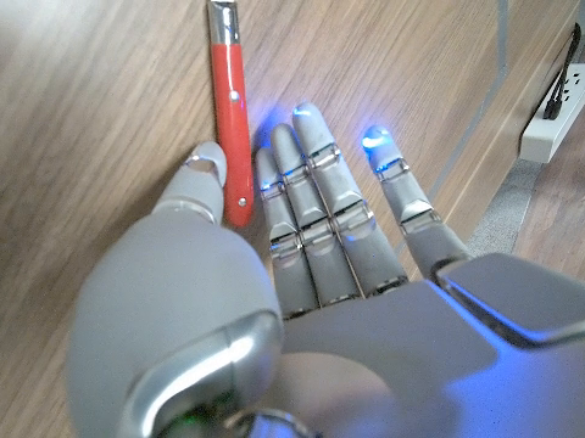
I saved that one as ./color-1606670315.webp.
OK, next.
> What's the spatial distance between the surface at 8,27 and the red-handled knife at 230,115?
About 7.4 centimetres
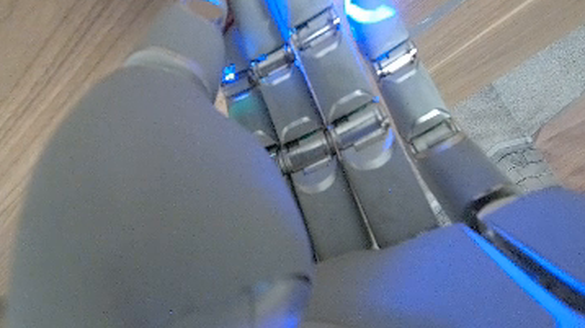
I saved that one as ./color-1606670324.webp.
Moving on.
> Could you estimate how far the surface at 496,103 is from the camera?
About 60.0 centimetres
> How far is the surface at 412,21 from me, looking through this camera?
About 33.7 centimetres
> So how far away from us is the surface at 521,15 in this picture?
About 42.5 centimetres
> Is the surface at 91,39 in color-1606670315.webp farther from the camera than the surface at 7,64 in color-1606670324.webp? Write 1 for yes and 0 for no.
0
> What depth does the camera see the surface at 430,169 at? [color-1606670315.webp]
About 28.7 centimetres
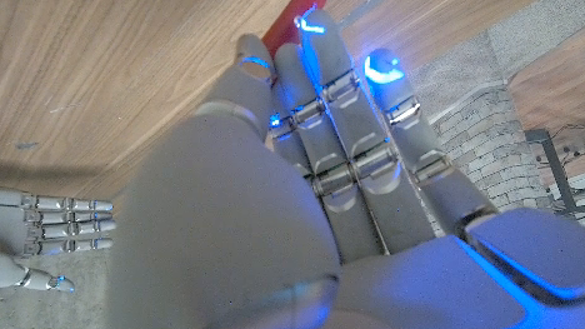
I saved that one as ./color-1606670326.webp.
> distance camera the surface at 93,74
About 30.0 centimetres
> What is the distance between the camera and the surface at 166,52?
About 30.6 centimetres
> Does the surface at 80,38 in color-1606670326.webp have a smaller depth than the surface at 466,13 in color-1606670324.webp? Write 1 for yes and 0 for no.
1
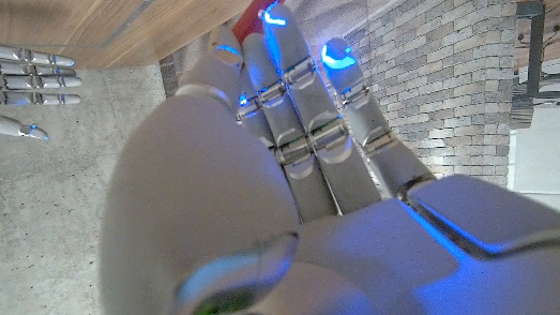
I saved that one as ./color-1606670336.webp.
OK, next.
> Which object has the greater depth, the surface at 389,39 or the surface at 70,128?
The surface at 70,128
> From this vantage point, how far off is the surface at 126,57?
About 75.2 centimetres
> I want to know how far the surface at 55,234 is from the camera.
About 69.4 centimetres
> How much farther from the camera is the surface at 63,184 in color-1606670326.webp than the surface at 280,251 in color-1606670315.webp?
41.1 centimetres
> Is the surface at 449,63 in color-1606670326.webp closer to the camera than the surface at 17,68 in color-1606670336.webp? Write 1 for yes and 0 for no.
0
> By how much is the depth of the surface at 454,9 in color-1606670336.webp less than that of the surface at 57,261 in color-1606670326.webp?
29.6 centimetres
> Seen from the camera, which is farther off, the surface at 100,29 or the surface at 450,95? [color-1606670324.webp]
The surface at 450,95
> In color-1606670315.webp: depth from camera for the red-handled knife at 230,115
About 12.3 centimetres
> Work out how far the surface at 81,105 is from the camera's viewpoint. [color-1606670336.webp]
About 76.4 centimetres
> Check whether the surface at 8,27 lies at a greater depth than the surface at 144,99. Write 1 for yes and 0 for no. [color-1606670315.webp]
0
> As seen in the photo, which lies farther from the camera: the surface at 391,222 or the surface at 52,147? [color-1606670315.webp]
The surface at 391,222
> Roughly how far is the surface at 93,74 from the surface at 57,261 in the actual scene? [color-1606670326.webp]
About 71.9 centimetres
